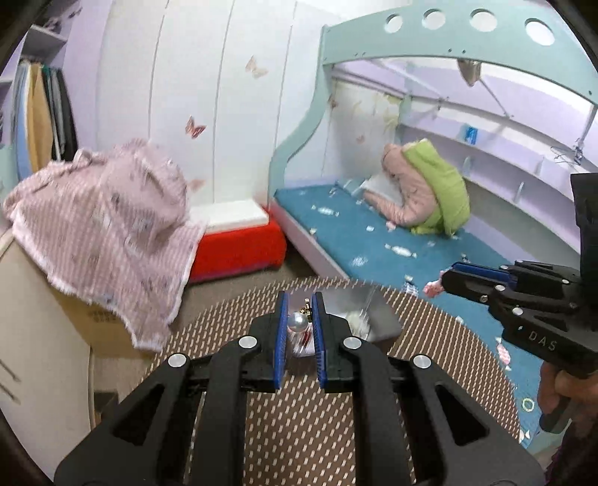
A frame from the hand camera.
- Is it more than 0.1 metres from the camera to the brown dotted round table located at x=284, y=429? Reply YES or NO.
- YES
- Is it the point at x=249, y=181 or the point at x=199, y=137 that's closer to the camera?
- the point at x=199, y=137
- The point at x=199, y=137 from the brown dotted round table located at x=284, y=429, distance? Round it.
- 1.4 metres
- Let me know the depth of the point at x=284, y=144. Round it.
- 1.4 metres
